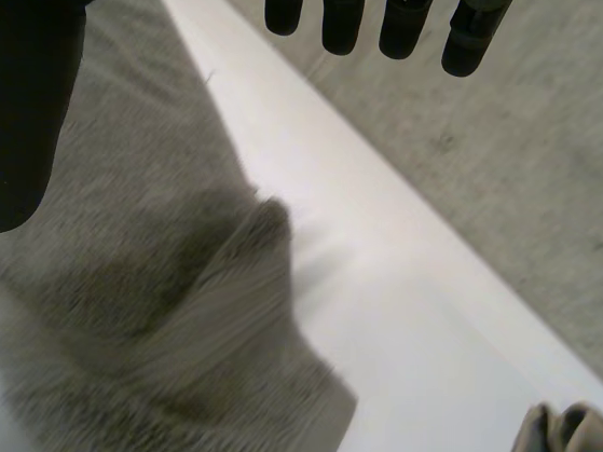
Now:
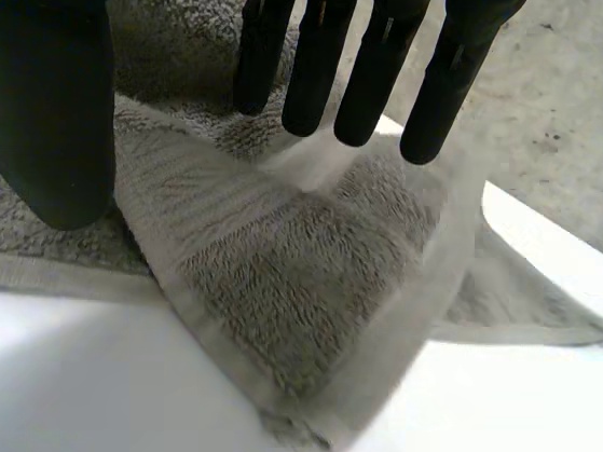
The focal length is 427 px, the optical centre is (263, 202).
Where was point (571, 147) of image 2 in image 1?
[458, 150]
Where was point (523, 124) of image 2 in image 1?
[426, 123]
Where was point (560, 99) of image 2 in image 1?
[457, 108]
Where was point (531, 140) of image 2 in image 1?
[430, 139]
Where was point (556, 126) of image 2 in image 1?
[450, 130]
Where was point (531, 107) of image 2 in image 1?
[435, 110]
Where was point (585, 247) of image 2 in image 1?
[448, 235]
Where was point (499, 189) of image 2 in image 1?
[398, 176]
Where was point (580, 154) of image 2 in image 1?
[464, 158]
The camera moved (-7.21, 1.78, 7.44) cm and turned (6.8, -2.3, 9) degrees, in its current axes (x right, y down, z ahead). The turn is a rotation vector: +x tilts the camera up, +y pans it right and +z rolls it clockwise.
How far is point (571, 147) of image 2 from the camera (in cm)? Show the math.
Match in image 1: (458, 150)
Lens distortion: small
Corrected for the turn = (458, 150) rotated by (-6.8, 2.3, -9) degrees = (470, 169)
Disparity in x = 470 - 571 = -101 px
Pixels from centre = 470 - 263 = 207 px
Depth = (focal length * move right - pixels from centre * move ahead) / disparity = (427 * (-7.21) - 207 * 7.44) / (-101) = (-3078.67 - 1540.08) / (-101) = -4618.75 / (-101) = 45.7 cm
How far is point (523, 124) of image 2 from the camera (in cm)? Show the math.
Match in image 1: (426, 123)
Lens distortion: small
Corrected for the turn = (426, 123) rotated by (-6.8, 2.3, -9) degrees = (432, 148)
Disparity in x = 432 - 523 = -91 px
Pixels from centre = 432 - 263 = 169 px
Depth = (focal length * move right - pixels from centre * move ahead) / disparity = (427 * (-7.21) - 169 * 7.44) / (-91) = (-3078.67 - 1257.36) / (-91) = -4336.03 / (-91) = 47.6 cm
